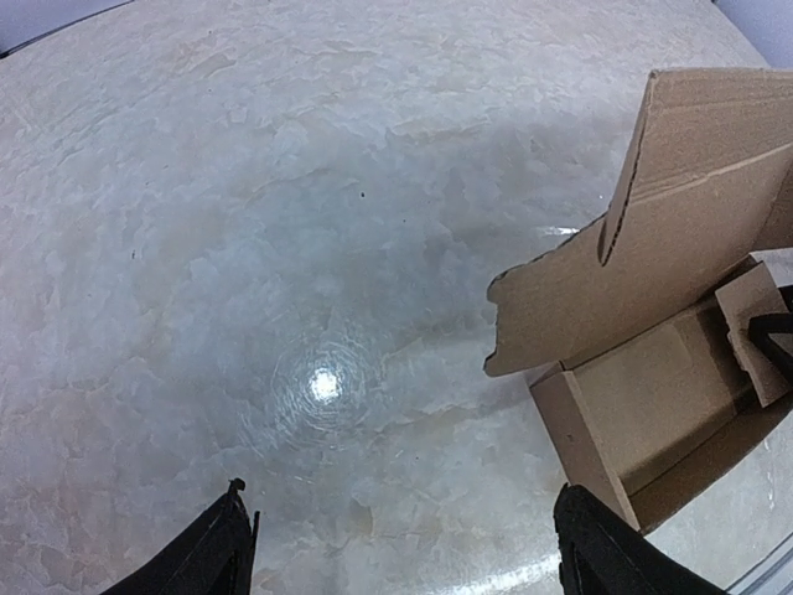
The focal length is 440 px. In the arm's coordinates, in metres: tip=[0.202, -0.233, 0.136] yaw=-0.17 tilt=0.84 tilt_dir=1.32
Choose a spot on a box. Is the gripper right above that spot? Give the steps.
Box: at (657, 396)
Where the gripper would land: (381, 488)
Error right in the picture ≈ 0.177 m
Error up in the picture ≈ 0.040 m
Picture right, in the arm's axes = (cos(yaw), sin(yaw)) = (cos(-0.17), sin(-0.17)) = (0.986, -0.169)
Picture up, in the arm's axes = (-sin(yaw), cos(yaw)) = (0.169, 0.986)
Move = error right × picture right + error up × picture up = 0.177 × (0.986, -0.169) + 0.040 × (0.169, 0.986) = (0.181, 0.010) m
New position = tip + move = (0.202, -0.233) + (0.181, 0.010) = (0.383, -0.223) m
Distance to move = √(0.181² + 0.010²) = 0.181 m
Lined up (within 0.02 m)? 0.181 ≥ 0.02, so no
